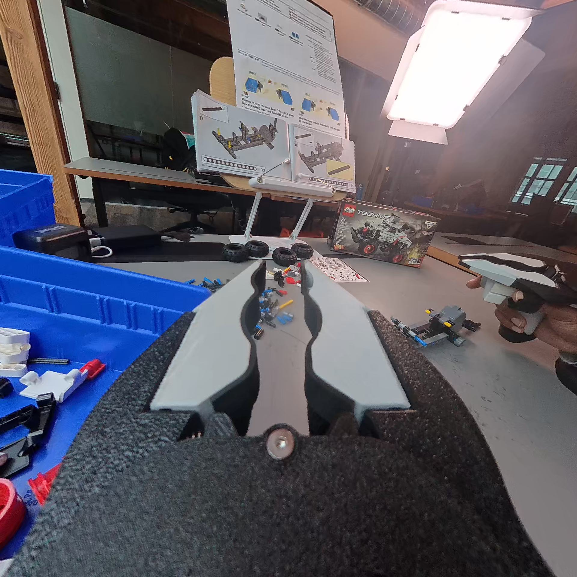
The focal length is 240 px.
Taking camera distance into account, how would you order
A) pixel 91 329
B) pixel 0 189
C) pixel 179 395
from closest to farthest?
pixel 179 395, pixel 91 329, pixel 0 189

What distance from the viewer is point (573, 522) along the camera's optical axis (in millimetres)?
185

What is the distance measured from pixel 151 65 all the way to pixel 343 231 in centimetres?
362.8

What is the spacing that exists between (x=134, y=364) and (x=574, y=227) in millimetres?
4906

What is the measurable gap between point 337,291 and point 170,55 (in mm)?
4068

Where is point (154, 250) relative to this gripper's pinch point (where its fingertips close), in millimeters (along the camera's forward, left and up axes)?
(345, 275, 64)

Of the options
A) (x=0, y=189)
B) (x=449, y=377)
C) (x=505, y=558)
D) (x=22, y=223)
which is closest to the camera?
(x=505, y=558)

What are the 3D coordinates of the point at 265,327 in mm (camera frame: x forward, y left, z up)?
(335, 31, -53)

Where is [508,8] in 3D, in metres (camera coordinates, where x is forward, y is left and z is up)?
(0.482, -0.439, 0.558)

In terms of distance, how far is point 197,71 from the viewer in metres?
2.973

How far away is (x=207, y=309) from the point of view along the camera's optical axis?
0.096m

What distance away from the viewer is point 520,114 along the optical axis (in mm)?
3167

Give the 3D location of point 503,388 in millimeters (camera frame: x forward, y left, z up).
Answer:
(307, -273, -127)

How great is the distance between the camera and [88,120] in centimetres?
275.8

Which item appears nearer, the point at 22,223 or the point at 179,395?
the point at 179,395

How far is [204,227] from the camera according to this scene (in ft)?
8.399

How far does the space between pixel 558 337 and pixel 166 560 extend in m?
0.496

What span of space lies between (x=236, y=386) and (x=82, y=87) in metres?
4.032

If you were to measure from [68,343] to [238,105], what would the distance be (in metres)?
0.478

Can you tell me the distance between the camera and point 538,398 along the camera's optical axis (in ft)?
0.990

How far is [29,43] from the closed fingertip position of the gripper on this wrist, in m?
2.640

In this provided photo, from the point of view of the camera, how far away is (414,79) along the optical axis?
644 mm

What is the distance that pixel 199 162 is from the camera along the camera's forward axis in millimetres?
428

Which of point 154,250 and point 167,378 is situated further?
point 154,250

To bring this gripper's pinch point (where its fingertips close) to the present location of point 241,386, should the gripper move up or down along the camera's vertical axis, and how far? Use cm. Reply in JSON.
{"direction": "down", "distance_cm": 4.2}

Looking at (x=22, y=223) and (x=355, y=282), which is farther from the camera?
(x=355, y=282)

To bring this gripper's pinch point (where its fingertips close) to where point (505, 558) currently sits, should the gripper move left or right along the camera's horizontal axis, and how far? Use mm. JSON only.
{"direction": "right", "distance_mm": 34}
